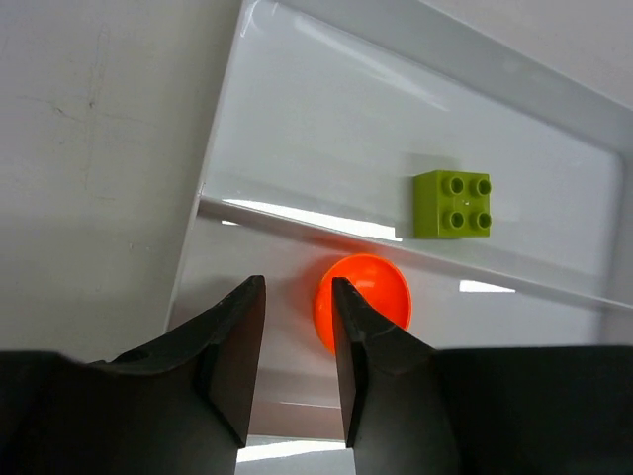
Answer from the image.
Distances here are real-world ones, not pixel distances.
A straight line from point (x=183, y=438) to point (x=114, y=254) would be 109 millimetres long.
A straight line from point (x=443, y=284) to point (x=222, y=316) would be 137 millimetres long.
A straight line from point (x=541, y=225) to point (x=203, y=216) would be 192 millimetres long.
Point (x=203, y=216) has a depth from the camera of 162 millimetres.
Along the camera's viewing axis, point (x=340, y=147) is 184 millimetres out.
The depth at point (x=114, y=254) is 152 millimetres.
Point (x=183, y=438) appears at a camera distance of 65 millimetres.
